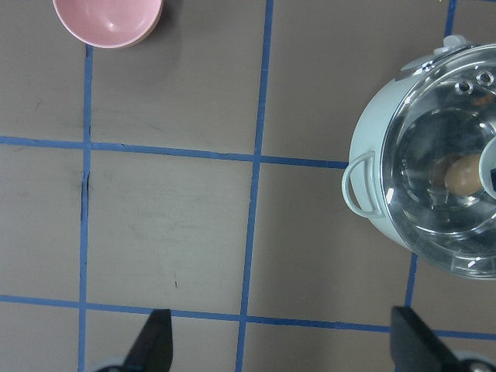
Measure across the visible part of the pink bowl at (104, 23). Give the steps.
Physical size ≈ 11.6 cm
Edge pixels: (63, 24), (156, 24)
Apparent size = 156 - 63 = 93 px
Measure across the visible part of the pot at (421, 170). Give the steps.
Physical size ≈ 21.6 cm
Edge pixels: (418, 59), (418, 255)
Apparent size = 255 - 59 = 196 px
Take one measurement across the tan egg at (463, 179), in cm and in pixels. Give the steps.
Physical size ≈ 4.8 cm
Edge pixels: (462, 157), (464, 196)
Apparent size = √((464 - 462)² + (196 - 157)²) = 39 px
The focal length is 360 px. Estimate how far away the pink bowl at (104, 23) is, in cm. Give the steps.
Depth = focal length × physical size / apparent size = 360 × 11.6 / 93 = 44.9 cm
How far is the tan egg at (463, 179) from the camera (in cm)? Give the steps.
Depth = focal length × physical size / apparent size = 360 × 4.8 / 39 = 44.3 cm
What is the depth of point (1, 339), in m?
0.551
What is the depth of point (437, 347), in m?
0.112
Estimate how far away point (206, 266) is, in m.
0.531
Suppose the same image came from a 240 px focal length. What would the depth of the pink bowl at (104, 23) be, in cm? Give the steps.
Depth = focal length × physical size / apparent size = 240 × 11.6 / 93 = 29.9 cm
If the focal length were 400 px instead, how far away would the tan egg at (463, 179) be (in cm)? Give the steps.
Depth = focal length × physical size / apparent size = 400 × 4.8 / 39 = 49.2 cm
